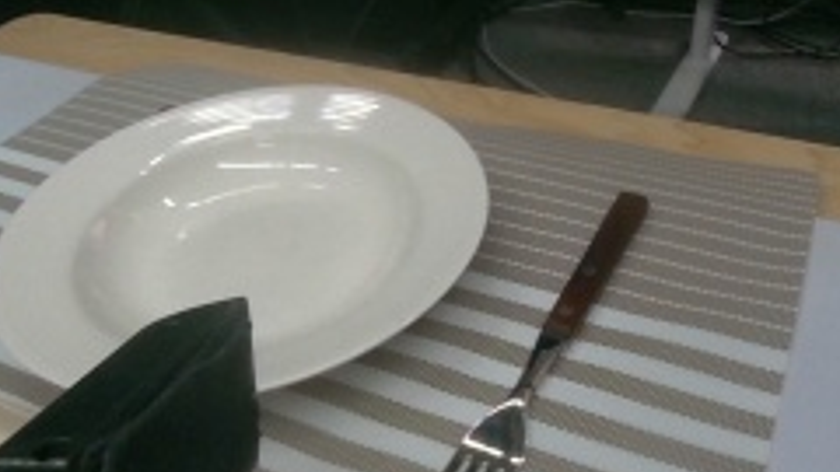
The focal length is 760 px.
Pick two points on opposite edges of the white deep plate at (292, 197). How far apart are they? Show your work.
True span ≈ 20.8 cm
Edges: (1, 239), (477, 239)
Apparent span = 477 − 1 = 476 px
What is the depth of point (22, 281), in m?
0.312
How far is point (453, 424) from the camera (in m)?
0.289
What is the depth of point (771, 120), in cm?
155.6
